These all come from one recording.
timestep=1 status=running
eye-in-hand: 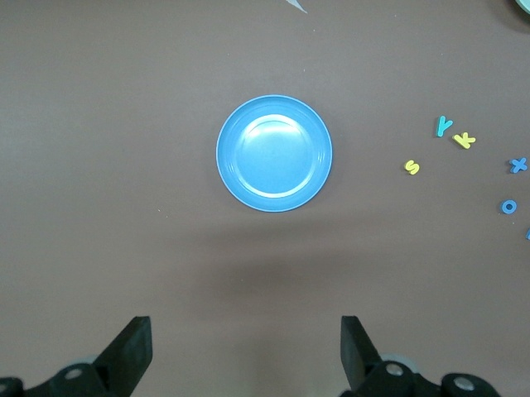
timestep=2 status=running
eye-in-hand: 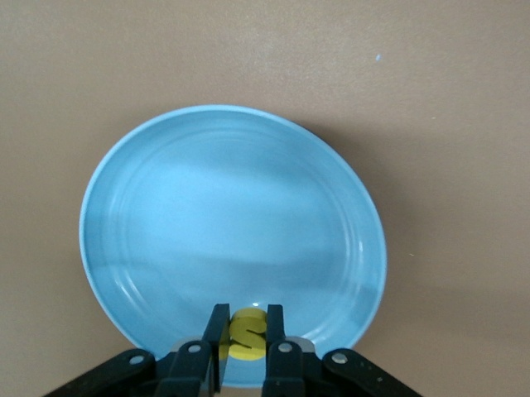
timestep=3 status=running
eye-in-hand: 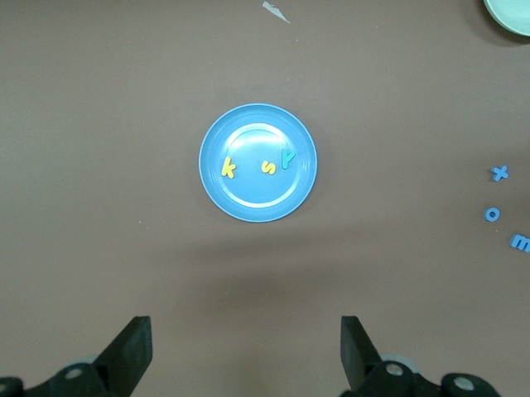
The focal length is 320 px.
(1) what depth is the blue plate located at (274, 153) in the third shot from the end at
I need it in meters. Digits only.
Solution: 0.563
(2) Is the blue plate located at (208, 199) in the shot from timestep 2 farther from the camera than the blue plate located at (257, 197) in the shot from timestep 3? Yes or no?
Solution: no
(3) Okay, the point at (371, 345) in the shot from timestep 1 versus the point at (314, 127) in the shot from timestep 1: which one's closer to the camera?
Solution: point at (371, 345) in the shot from timestep 1
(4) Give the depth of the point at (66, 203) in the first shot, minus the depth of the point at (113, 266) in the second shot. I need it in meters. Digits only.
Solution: 0.372
